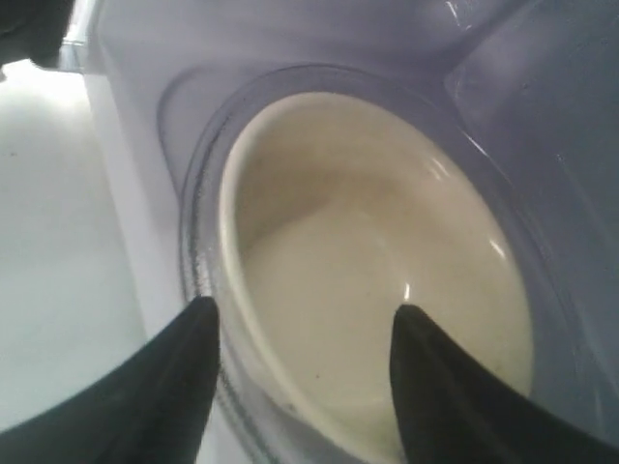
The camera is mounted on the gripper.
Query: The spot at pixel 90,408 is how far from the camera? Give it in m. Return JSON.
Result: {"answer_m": 0.069}
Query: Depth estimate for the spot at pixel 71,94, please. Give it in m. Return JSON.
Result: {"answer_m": 0.242}
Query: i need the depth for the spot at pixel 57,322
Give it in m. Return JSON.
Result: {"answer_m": 0.188}
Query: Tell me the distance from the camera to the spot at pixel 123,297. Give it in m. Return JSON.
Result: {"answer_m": 0.206}
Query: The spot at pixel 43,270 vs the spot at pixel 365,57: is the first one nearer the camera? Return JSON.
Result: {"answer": true}
